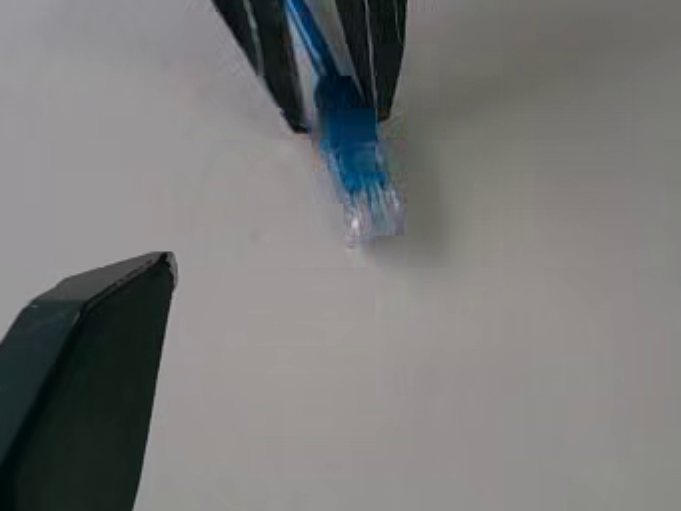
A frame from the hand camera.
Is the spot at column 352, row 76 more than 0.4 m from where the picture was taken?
No.

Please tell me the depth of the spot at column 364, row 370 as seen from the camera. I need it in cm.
Approx. 15.1 cm.

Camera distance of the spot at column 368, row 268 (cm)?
Approx. 16.2 cm.

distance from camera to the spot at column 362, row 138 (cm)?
Approx. 16.7 cm.

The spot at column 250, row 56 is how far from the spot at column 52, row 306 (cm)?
Approx. 9.4 cm.

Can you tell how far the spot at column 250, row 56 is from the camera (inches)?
Approx. 6.3 in.

